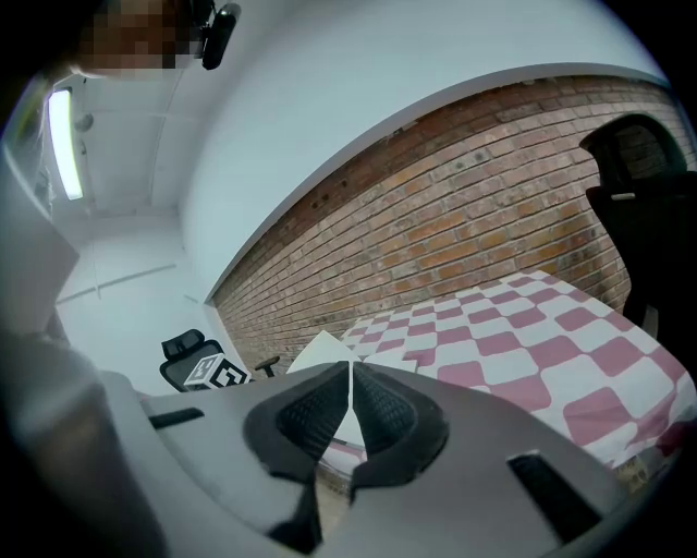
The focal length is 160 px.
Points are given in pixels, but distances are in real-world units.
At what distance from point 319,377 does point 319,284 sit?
838 mm

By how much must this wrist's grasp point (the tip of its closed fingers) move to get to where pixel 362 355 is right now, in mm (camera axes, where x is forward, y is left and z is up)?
(358, -43, -176)

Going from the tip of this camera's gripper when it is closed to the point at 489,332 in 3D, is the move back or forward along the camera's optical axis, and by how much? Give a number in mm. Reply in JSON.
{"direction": "forward", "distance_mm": 190}

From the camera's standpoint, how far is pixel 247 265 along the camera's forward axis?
4.066 ft

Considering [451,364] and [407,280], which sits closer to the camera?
[451,364]

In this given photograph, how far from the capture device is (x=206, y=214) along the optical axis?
1200mm

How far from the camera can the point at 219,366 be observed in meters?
0.20

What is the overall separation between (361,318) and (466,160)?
2.661 ft

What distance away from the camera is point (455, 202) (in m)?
0.51

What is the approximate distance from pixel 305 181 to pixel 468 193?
647mm

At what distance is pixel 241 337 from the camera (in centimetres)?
174.5

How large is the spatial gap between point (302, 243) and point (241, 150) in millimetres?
766

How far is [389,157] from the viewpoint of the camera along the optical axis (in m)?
0.57

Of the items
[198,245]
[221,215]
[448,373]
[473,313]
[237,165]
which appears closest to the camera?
[448,373]

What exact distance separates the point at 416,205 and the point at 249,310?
158.0 centimetres

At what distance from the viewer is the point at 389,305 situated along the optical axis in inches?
28.89

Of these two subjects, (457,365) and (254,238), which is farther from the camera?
(254,238)

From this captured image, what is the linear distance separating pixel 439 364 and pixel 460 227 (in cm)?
48.3

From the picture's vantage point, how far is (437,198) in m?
0.54

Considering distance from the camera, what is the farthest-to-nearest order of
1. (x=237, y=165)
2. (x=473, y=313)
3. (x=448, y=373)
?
(x=237, y=165) > (x=473, y=313) > (x=448, y=373)

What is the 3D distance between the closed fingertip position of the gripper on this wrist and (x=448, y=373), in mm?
278

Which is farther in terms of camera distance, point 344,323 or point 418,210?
point 344,323

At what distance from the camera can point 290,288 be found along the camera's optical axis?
1034 millimetres

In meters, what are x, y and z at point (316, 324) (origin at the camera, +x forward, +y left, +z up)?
(0.997, 0.210, -0.283)

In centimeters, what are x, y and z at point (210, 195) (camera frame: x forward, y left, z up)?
(109.1, 121.4, 72.8)

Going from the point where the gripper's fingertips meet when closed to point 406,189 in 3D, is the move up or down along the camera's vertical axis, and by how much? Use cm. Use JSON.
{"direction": "up", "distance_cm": 40.3}

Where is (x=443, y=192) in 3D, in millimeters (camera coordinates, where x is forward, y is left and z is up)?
(517, -344, 319)
